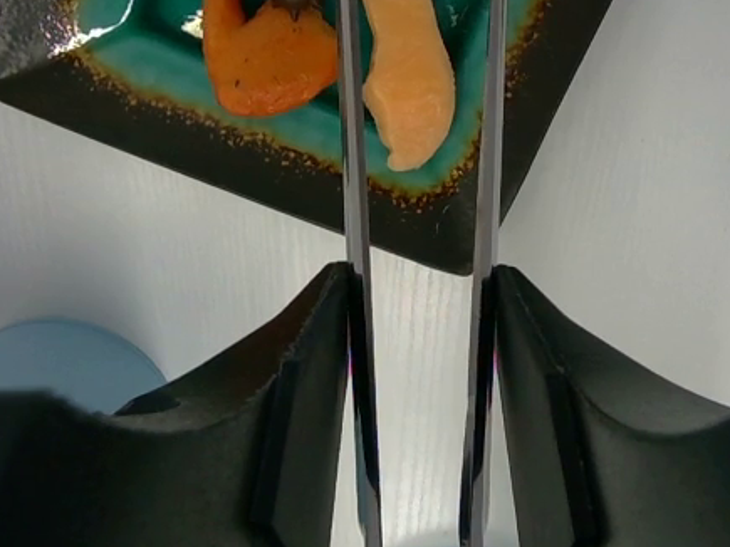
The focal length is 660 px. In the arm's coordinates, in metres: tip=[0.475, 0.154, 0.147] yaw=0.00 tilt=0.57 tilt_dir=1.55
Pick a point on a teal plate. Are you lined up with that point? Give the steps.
Teal plate: pixel (93, 51)
Spot straight below the gripper: (420, 156)
Error right in the picture ≈ -0.124 m
Error up in the picture ≈ 0.042 m
Picture right, in the arm's axes = (cos(yaw), sin(yaw)) = (cos(0.00), sin(0.00)) = (1.000, 0.000)
Picture up, in the arm's axes = (-sin(yaw), cos(yaw)) = (0.000, 1.000)
Move = error right * picture right + error up * picture up = -0.124 * (1.000, 0.000) + 0.042 * (0.000, 1.000) = (-0.124, 0.042) m
Goal = tip + move = (0.475, 0.154) + (-0.124, 0.042) = (0.351, 0.196) m
Length of the move = sqrt((-0.124)^2 + 0.042^2) = 0.131 m
Lined up (within 0.02 m)? 0.131 >= 0.02, so no
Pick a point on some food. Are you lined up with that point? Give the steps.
Food: pixel (410, 89)
Spot straight below the gripper: (420, 156)
Error right in the picture ≈ -0.004 m
Error up in the picture ≈ 0.026 m
Picture right, in the arm's axes = (cos(yaw), sin(yaw)) = (cos(0.00), sin(0.00)) = (1.000, 0.000)
Picture up, in the arm's axes = (-sin(yaw), cos(yaw)) = (0.000, 1.000)
Move = error right * picture right + error up * picture up = -0.004 * (1.000, 0.000) + 0.026 * (0.000, 1.000) = (-0.004, 0.026) m
Goal = tip + move = (0.475, 0.154) + (-0.004, 0.026) = (0.471, 0.180) m
Length of the move = sqrt((-0.004)^2 + 0.026^2) = 0.026 m
Lined up (within 0.02 m)? 0.026 >= 0.02, so no
